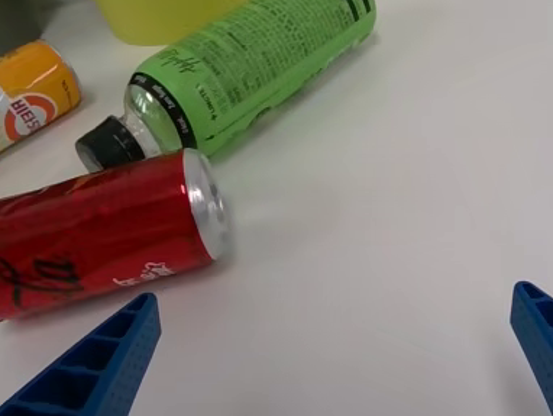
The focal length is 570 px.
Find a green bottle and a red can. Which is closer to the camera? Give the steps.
Green bottle: at (209, 87), depth ≈ 29.8 cm
Red can: at (175, 213), depth ≈ 22.6 cm
Depths: 22.6 < 29.8
Closer to the camera: red can
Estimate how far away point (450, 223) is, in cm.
25.7
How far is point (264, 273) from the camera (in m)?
0.253
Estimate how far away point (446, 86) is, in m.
0.350
